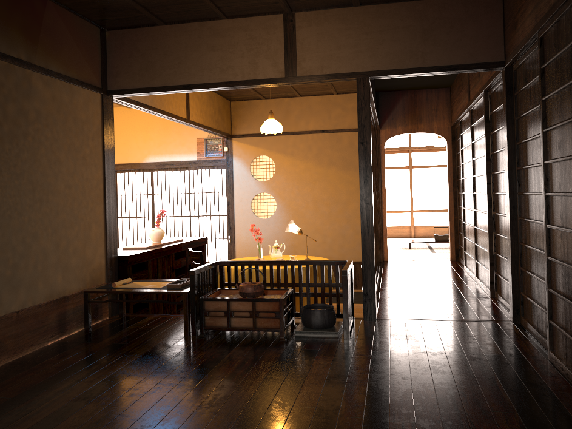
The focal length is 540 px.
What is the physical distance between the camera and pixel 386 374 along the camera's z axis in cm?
314

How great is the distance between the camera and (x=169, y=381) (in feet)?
10.3

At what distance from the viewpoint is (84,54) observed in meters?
4.51

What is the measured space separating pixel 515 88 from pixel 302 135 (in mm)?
4571

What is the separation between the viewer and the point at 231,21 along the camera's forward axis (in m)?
4.60

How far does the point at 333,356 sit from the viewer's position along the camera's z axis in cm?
351

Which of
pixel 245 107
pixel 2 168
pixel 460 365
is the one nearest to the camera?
pixel 460 365

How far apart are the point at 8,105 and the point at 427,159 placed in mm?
14154

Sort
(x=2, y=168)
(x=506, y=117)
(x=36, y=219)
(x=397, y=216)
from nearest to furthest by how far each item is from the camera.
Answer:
(x=2, y=168), (x=36, y=219), (x=506, y=117), (x=397, y=216)

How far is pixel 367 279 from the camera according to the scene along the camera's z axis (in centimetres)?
445

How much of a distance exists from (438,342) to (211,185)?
24.6ft

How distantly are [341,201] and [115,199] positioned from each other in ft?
13.7

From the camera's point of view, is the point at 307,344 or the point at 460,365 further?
the point at 307,344

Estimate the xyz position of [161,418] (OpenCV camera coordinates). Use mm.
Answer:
(-592, 972, 2600)

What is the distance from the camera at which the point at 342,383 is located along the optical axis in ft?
9.87

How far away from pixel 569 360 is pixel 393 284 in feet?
10.4

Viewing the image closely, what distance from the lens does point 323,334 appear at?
3998 millimetres

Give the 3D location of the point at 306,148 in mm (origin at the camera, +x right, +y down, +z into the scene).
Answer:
(315, -1042, 8430)

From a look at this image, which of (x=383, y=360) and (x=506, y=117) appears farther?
(x=506, y=117)

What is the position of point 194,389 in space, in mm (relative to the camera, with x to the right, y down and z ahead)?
(-502, 956, 2987)

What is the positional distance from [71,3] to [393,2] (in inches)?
101

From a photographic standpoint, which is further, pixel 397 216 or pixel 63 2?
pixel 397 216

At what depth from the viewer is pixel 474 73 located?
575 cm
